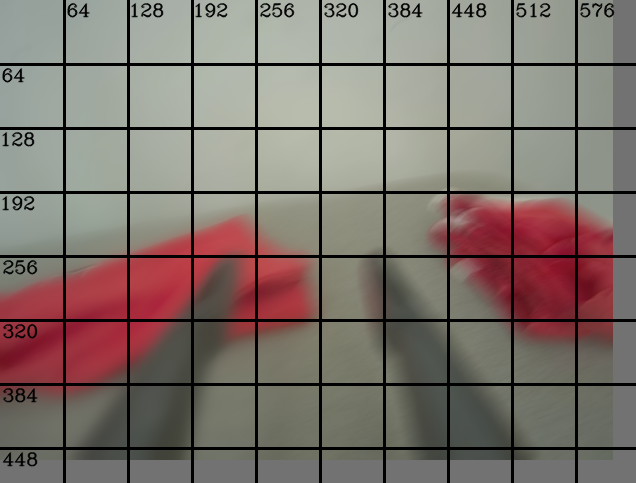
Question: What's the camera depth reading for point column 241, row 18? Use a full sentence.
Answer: In this image, the depth of point column 241, row 18 is roughly 48.3 cm.

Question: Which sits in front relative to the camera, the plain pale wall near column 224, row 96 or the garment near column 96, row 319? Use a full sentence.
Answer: For the plain pale wall near column 224, row 96 versus the garment near column 96, row 319, closer to the camera is the garment.

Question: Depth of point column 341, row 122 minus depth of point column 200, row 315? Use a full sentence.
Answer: The depth of point column 341, row 122 exceeds that of point column 200, row 315 by 48.5 cm.

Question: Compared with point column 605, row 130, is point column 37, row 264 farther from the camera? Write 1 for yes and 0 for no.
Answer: 0

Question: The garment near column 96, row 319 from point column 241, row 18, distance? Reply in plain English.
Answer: Straight-line distance, the garment near column 96, row 319 to point column 241, row 18: 46.5 cm.

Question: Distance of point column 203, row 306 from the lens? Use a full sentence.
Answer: Point column 203, row 306 appears at a camera distance of 8.4 cm.

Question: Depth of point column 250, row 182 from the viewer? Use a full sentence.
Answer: The camera is separated from point column 250, row 182 by 59.9 cm.

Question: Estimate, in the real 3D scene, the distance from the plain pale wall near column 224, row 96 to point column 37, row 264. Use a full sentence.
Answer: Measured point to point, the plain pale wall near column 224, row 96 and point column 37, row 264 are 35.8 cm apart.

